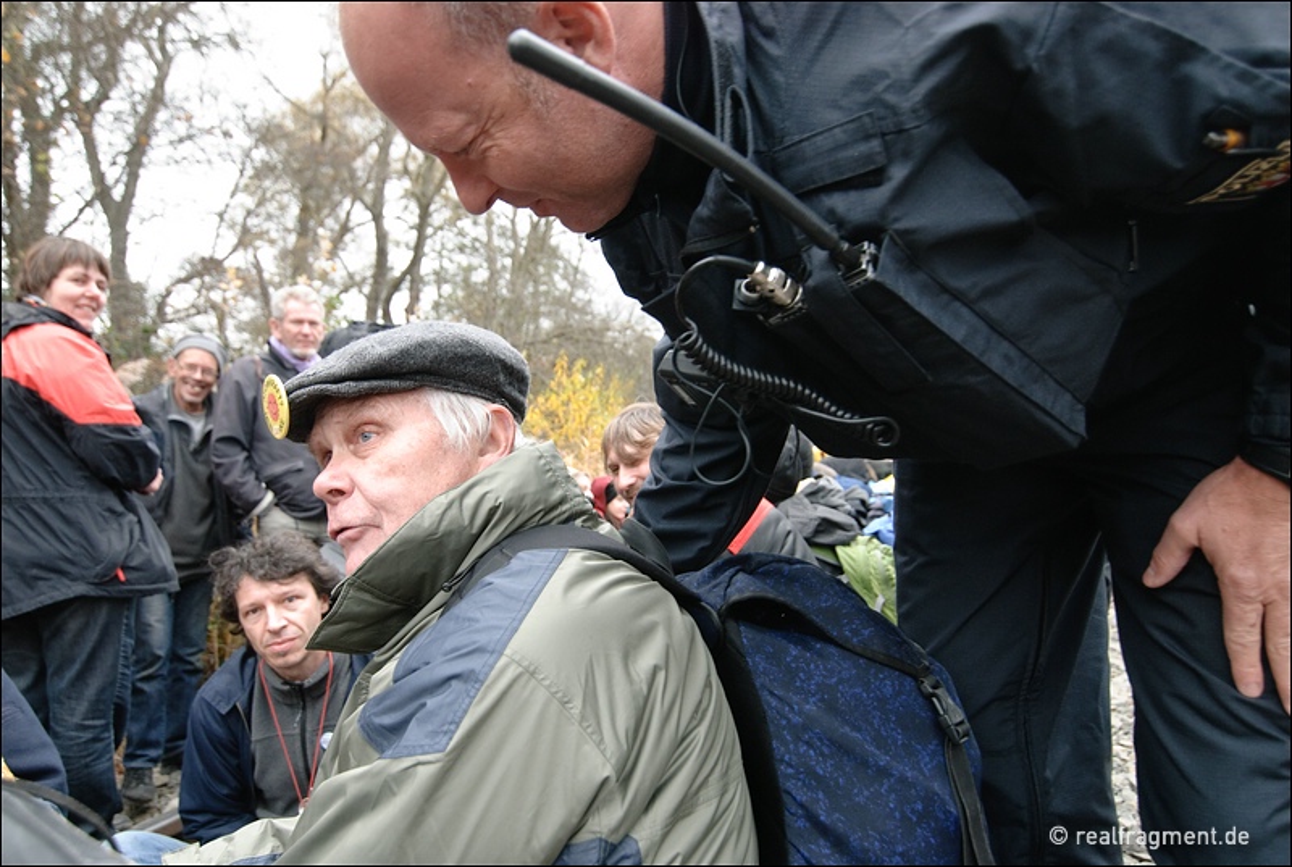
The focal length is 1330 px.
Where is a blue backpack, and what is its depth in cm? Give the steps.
Pixel: (821, 709)
Opposite edges: (559, 525), (990, 859)
Apparent size = √((990 - 559)² + (859 - 525)²) = 545 px
True size ≈ 46.9 cm
Depth = focal length · true size / apparent size = 1330 · 46.9 / 545 = 114.5 cm
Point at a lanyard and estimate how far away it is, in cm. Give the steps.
Pixel: (302, 735)
Opposite edges: (304, 808), (328, 651)
Apparent size = √((328 - 304)² + (808 - 651)²) = 159 px
True size ≈ 23.9 cm
Depth = focal length · true size / apparent size = 1330 · 23.9 / 159 = 199.9 cm
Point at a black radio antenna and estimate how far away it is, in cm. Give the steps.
Pixel: (675, 133)
Opposite edges: (514, 33), (859, 252)
Apparent size = √((859 - 514)² + (252 - 33)²) = 409 px
True size ≈ 28.9 cm
Depth = focal length · true size / apparent size = 1330 · 28.9 / 409 = 94.0 cm
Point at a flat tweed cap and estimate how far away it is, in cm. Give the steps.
Pixel: (412, 370)
Opposite edges: (286, 386), (522, 357)
Apparent size = √((522 - 286)² + (386 - 357)²) = 238 px
True size ≈ 24.6 cm
Depth = focal length · true size / apparent size = 1330 · 24.6 / 238 = 137.5 cm
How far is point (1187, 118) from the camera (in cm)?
95.1
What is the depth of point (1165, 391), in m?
1.14
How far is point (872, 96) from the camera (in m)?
0.97
